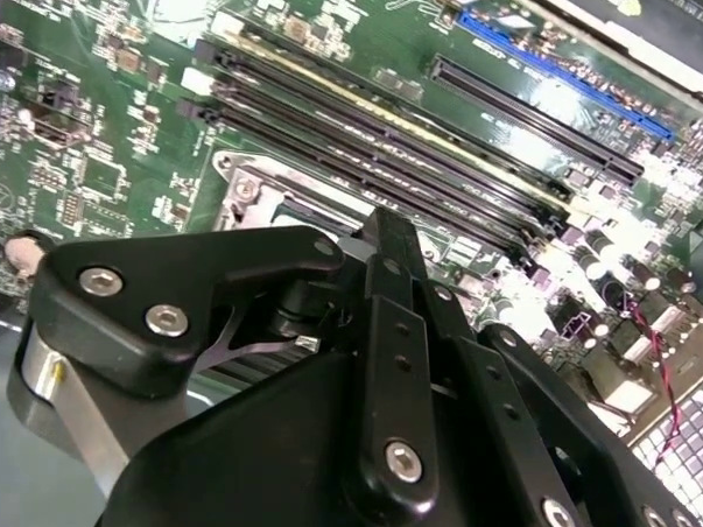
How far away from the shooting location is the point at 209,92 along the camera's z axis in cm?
16.1

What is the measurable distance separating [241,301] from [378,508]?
53 millimetres

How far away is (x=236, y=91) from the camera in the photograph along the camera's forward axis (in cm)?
17.2

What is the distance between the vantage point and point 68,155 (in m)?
0.19

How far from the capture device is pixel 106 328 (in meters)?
0.07

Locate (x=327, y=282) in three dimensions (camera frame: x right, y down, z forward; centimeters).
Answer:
(-0.6, 0.5, 11.3)

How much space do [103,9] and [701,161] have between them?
235 millimetres

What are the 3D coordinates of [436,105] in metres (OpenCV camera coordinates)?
(0.032, -0.060, 0.175)

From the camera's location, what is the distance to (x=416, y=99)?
0.17m

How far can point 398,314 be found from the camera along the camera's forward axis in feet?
0.32

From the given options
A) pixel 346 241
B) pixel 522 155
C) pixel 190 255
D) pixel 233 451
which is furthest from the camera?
pixel 522 155

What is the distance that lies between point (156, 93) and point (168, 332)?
13.9cm

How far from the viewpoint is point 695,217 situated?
193mm

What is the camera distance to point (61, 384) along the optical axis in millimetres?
75

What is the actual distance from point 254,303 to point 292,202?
89 mm

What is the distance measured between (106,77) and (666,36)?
181 millimetres

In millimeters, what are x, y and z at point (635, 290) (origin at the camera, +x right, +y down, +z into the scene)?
(130, 13, 209)

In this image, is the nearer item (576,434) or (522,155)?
(576,434)

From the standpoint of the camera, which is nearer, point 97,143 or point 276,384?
point 276,384

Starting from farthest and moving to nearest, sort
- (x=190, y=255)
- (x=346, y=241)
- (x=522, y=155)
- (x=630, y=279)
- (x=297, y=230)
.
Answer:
(x=630, y=279) → (x=522, y=155) → (x=346, y=241) → (x=297, y=230) → (x=190, y=255)

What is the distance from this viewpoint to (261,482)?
0.06 m

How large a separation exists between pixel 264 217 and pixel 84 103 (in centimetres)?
8.3

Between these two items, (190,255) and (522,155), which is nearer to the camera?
(190,255)
